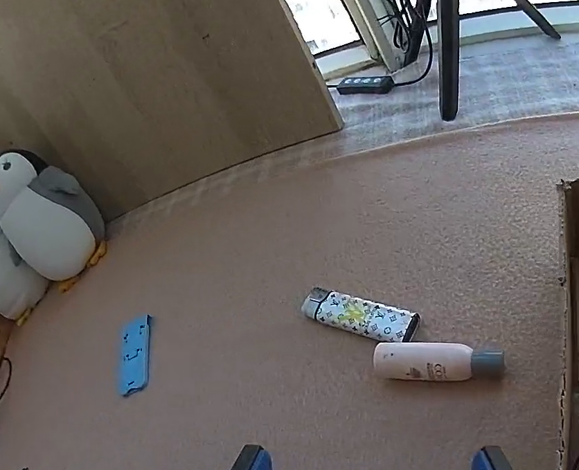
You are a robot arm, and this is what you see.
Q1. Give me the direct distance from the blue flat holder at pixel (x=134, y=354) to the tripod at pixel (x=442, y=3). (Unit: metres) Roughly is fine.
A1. 0.42 m

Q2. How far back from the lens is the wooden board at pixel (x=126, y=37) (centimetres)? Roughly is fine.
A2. 42 cm

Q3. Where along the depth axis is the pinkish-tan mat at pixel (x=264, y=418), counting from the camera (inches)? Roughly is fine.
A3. 10 in

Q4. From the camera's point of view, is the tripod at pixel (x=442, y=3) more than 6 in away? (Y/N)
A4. Y

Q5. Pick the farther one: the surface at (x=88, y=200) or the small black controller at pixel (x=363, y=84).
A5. The surface at (x=88, y=200)

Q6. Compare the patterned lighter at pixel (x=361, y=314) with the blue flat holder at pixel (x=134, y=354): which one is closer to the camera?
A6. The patterned lighter

